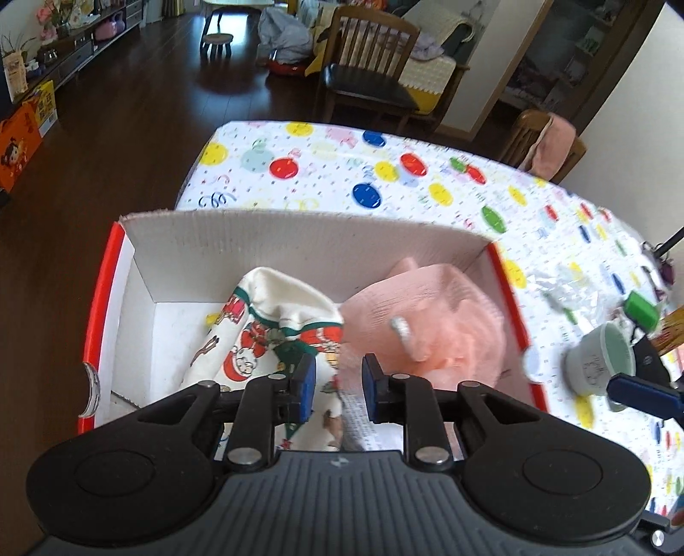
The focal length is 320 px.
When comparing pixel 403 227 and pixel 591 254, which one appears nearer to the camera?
pixel 403 227

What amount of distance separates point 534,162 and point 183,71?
2.35 metres

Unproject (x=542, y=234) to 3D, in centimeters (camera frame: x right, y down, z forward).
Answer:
(34.2, -8.7, 45.4)

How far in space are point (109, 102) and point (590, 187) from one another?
2.68m

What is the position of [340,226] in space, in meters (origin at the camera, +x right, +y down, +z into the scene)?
(0.001, -0.040, 0.210)

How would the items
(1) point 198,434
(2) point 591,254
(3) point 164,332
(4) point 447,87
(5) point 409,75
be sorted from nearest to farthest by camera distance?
(1) point 198,434 → (3) point 164,332 → (2) point 591,254 → (5) point 409,75 → (4) point 447,87

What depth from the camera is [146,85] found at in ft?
5.24

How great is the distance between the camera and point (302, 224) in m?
0.20

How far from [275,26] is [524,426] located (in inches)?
94.62

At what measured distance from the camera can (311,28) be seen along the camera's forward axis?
185.2 cm

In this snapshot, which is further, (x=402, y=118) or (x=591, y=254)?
(x=402, y=118)

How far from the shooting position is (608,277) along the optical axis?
0.47 metres

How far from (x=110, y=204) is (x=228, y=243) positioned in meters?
1.29

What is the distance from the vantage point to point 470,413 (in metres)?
0.08

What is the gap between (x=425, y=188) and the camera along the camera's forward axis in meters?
0.42

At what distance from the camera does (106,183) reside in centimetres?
112.0

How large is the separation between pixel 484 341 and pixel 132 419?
0.19 meters

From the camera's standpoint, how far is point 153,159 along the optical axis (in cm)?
125.7

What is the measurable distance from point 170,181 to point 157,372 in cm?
126.4

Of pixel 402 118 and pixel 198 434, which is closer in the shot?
pixel 198 434

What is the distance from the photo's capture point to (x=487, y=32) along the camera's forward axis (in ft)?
4.30

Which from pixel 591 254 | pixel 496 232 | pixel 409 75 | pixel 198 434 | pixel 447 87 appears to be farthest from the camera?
pixel 447 87

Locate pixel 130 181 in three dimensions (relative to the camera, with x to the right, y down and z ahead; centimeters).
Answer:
(-93.1, -46.5, 115.9)
